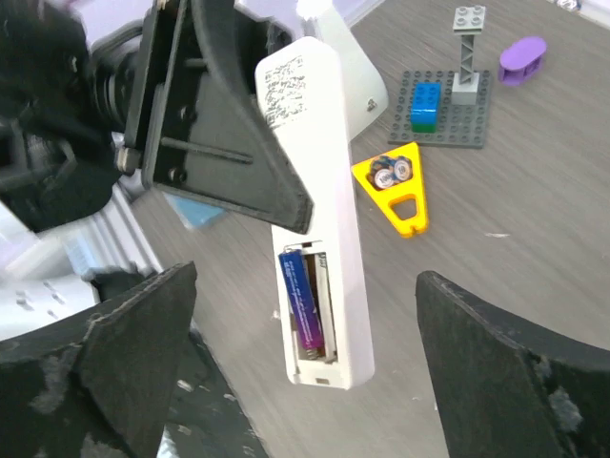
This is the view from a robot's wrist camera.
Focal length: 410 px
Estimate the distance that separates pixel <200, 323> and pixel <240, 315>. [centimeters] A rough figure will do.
roughly 6 centimeters
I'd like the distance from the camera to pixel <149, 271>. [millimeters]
roughly 631 millimeters
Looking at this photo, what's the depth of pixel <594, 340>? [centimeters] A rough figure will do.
roughly 42 centimeters
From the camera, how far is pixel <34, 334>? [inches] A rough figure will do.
roughly 3 inches
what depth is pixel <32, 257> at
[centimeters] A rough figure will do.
roughly 72 centimeters
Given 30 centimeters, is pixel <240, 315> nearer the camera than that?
no
